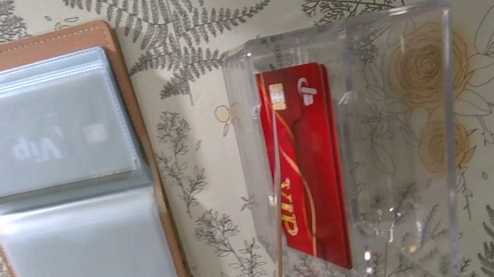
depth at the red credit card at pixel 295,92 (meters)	0.134
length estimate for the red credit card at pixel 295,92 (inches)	3.3
